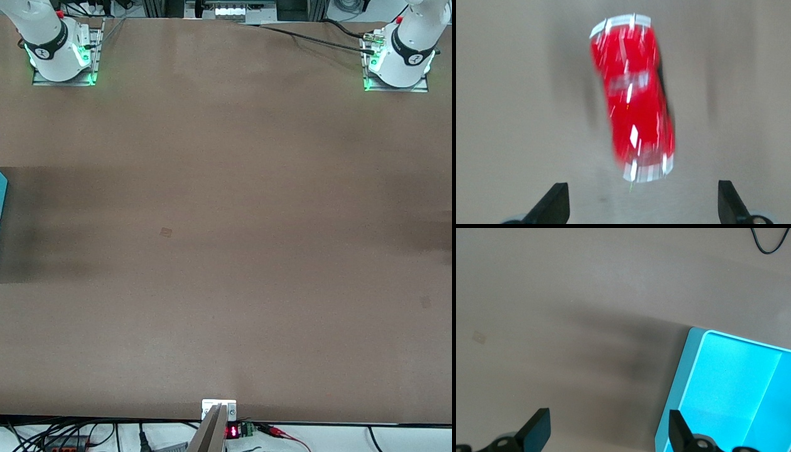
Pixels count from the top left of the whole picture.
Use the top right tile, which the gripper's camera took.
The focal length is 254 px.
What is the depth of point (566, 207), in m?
0.147
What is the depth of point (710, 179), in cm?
21.3
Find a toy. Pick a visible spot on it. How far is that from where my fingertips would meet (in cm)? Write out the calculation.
Where the fingertips would meet: at (644, 186), depth ≈ 16.4 cm
Toy: at (634, 98), depth ≈ 17.3 cm
Forward = object depth − fingertip depth = 17.3 − 16.4 = 0.9 cm
Right of the fingertips ≈ -0.7 cm
Down from the fingertips ≈ -5.7 cm
Total distance = √(forward² + right² + down²) = √(0.9² + (-0.7)² + (-5.7)²) = 5.8 cm
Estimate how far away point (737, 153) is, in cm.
21.1
